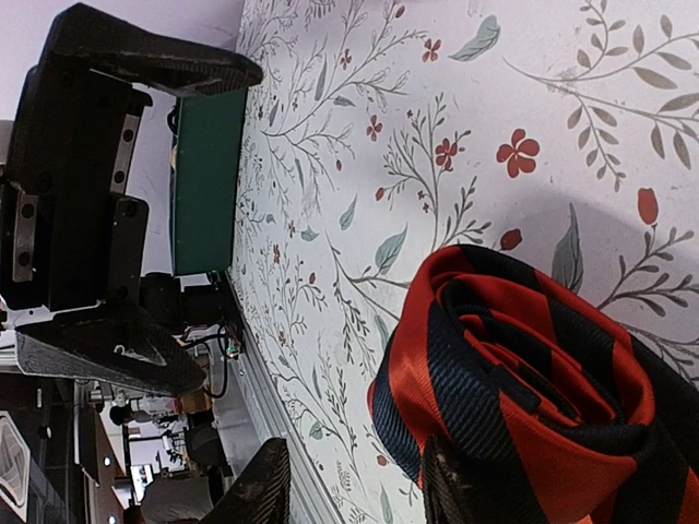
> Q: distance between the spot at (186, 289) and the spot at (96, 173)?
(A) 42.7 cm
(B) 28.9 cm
A
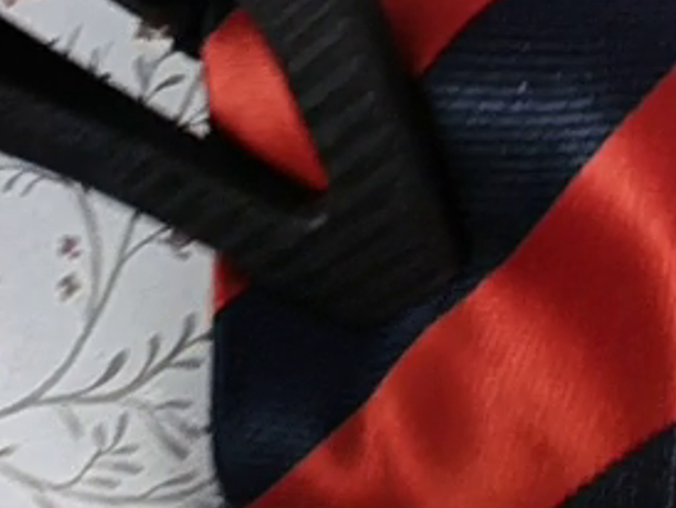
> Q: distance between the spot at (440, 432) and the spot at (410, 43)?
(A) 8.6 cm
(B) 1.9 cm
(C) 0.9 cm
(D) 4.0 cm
D
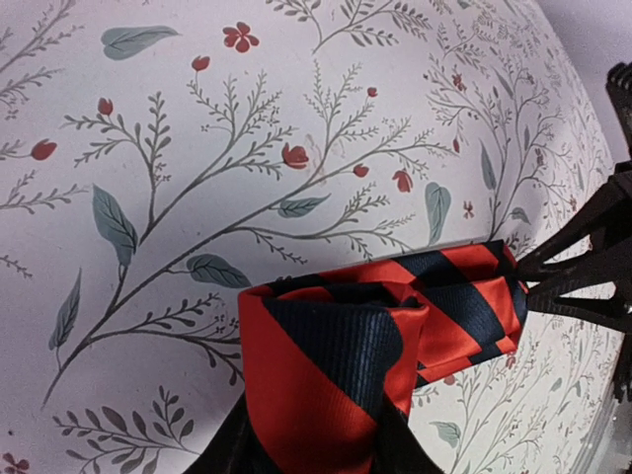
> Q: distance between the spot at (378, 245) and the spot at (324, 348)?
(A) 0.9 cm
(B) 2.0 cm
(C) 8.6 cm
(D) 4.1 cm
C
